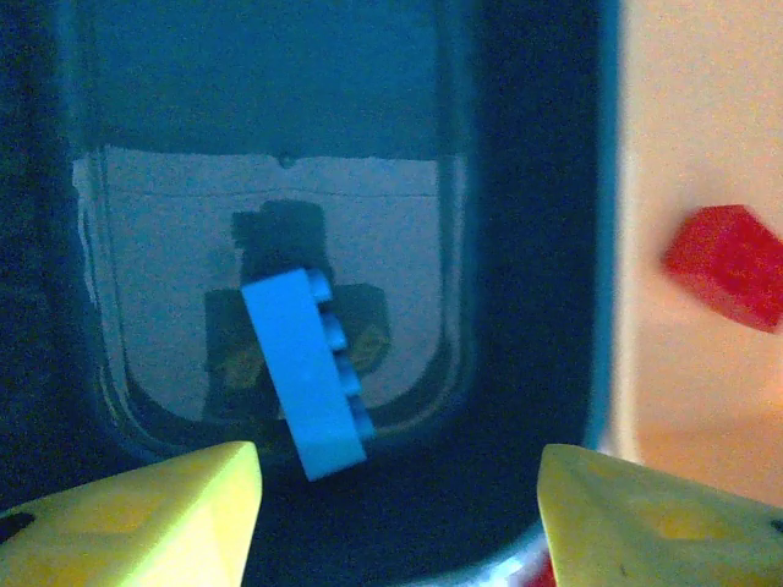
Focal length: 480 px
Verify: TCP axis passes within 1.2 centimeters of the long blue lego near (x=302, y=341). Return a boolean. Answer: False
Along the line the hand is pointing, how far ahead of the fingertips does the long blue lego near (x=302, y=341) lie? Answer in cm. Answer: Close to 5.2 centimeters.
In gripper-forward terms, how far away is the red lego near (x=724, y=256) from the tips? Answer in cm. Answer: It's 10.4 centimeters.
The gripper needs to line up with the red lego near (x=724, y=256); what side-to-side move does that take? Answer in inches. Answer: About 5.0 inches to the right.
